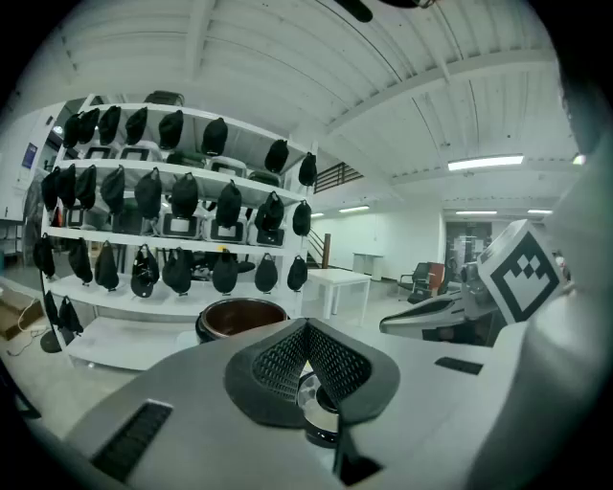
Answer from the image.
**Please tell me the depth of the pot at pixel 239,316 as seen from the camera. In m, please.**
0.42 m

**Estimate the distance between the camera and point 422,226. In m, please.**
3.23 m

**Depth to point 288,378, please. In m, please.**
0.07 m

**Is point 172,258 more distant from the camera than 1 m?**
no

**Checking: how far is point 418,229 from my camera right now (m)?**
3.32 m

**Point 172,215 vs point 351,146, which is nearer the lens?**
point 172,215

